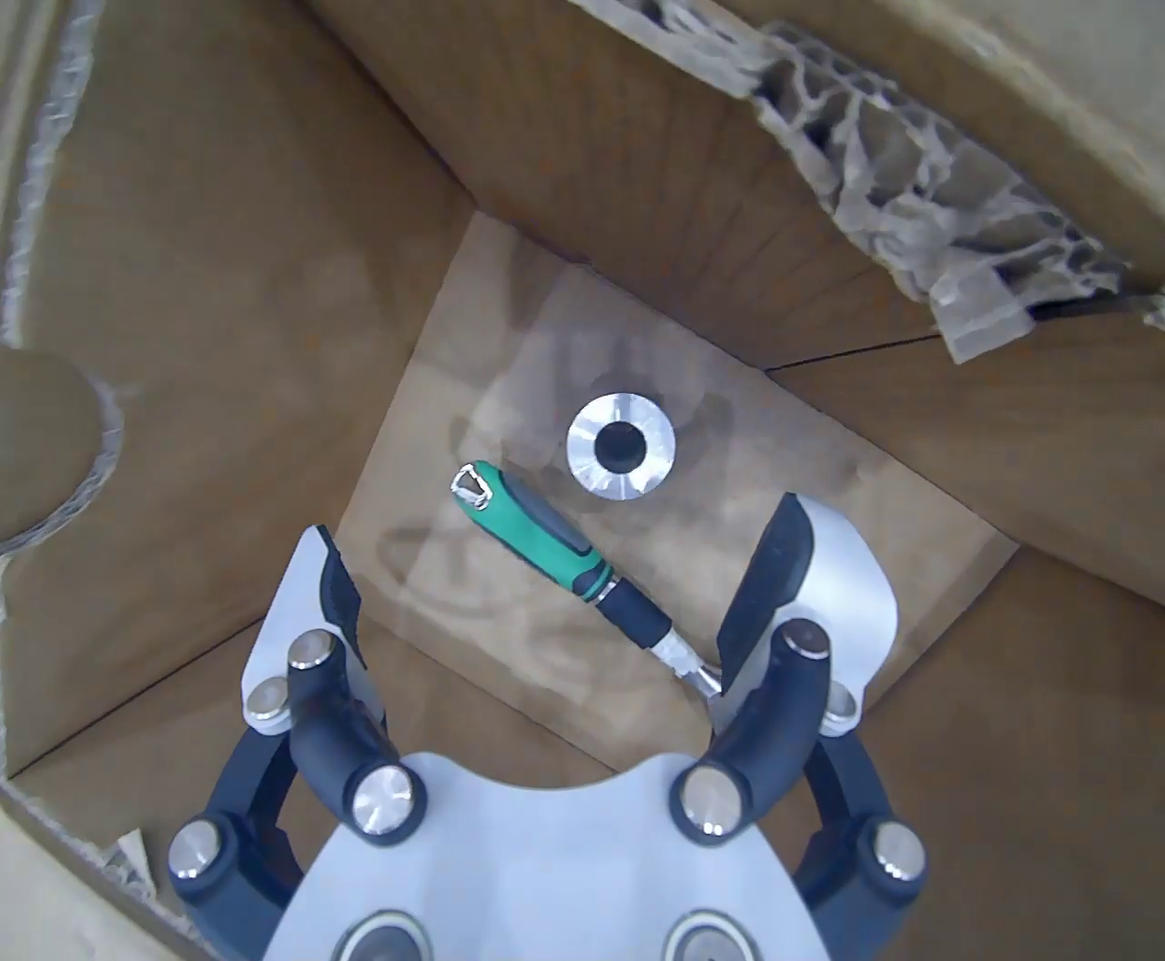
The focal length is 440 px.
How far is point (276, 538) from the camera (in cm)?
19.8
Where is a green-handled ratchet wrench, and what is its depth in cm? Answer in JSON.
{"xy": [491, 499], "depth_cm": 20.4}
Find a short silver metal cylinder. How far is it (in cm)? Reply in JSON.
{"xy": [621, 441], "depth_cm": 16.8}
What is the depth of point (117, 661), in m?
0.146
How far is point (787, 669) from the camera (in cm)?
7.2
